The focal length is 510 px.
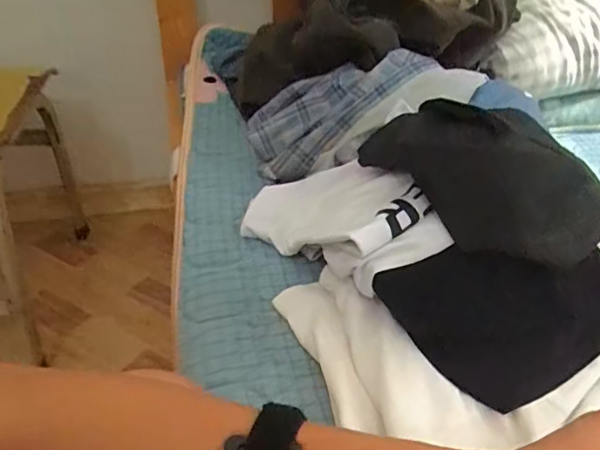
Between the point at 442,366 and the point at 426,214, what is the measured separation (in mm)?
143

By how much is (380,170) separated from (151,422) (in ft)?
1.32

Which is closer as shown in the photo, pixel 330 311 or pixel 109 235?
pixel 330 311

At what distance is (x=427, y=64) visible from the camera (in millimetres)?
683

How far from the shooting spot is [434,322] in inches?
18.27

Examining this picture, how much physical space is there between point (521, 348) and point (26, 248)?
103.0 centimetres

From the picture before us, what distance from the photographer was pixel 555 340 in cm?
44.5

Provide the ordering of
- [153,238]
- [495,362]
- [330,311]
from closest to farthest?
[495,362], [330,311], [153,238]

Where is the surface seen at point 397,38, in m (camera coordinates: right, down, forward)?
(0.134, -0.257, 0.690)

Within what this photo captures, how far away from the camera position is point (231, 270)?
56.3cm

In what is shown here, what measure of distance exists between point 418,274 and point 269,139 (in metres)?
0.32

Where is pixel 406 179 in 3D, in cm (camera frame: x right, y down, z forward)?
(11.2, -4.8, 52.5)

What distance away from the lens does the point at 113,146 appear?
3.693ft

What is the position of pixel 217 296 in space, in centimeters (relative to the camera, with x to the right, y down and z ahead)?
(-8.6, 7.5, 53.9)

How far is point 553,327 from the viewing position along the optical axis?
44.5 cm

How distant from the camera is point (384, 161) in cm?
56.8

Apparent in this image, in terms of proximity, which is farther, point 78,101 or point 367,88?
point 78,101

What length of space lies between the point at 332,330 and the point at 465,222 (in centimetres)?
16.2

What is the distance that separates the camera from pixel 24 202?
1110 millimetres

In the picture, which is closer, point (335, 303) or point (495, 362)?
point (495, 362)

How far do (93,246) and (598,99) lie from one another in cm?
106.7

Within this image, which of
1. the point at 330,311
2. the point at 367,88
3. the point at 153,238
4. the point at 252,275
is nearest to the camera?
the point at 330,311

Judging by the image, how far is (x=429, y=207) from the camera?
47.5 centimetres
